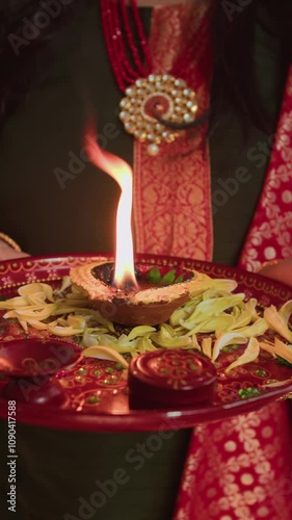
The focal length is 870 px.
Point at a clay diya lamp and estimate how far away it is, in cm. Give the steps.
Location: (139, 296)
Edges: (73, 283), (191, 293)
Span in pixels = √((191 − 73)² + (293 − 283)²) = 118 px
Physical span ≈ 7.5 cm
Distance = focal length × physical span / span in pixels = 870 × 7.5 / 118 = 55.3 cm
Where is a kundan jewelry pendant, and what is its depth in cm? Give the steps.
Location: (157, 109)
Edges: (129, 132), (186, 84)
Span in pixels = √((186 − 129)² + (132 − 84)²) = 75 px
Physical span ≈ 7.0 cm
Distance = focal length × physical span / span in pixels = 870 × 7.0 / 75 = 81.2 cm
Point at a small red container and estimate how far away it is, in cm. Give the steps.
Location: (170, 380)
Edges: (129, 383), (215, 377)
Span in pixels = √((215 − 129)² + (383 − 377)²) = 86 px
Physical span ≈ 4.5 cm
Distance = focal length × physical span / span in pixels = 870 × 4.5 / 86 = 45.5 cm
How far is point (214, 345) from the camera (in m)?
0.533
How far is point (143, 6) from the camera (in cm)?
83.8
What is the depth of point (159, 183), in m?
0.835
